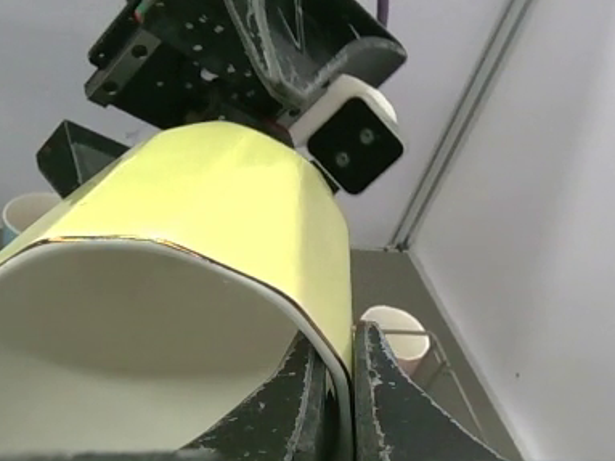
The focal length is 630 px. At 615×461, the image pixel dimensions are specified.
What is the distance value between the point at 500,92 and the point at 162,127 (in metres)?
0.735

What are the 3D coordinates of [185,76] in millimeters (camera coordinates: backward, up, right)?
(-272, 65, -51)

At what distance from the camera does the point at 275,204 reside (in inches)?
5.77

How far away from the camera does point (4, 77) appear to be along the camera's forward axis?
0.781 meters

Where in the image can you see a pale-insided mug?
(397, 333)

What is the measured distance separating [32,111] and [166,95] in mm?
614

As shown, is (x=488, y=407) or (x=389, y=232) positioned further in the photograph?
(x=389, y=232)

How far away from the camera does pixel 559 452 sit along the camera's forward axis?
29.80 inches

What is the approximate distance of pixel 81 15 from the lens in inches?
29.86

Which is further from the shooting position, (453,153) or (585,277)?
(453,153)

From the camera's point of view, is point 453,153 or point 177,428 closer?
point 177,428

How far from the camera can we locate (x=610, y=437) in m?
0.689

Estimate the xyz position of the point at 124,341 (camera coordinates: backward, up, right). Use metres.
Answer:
(-0.171, -0.030, -0.048)

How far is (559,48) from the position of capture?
0.811 metres

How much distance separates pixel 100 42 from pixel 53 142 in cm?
4.3

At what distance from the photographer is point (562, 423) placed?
2.488 feet

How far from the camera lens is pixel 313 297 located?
4.96 inches
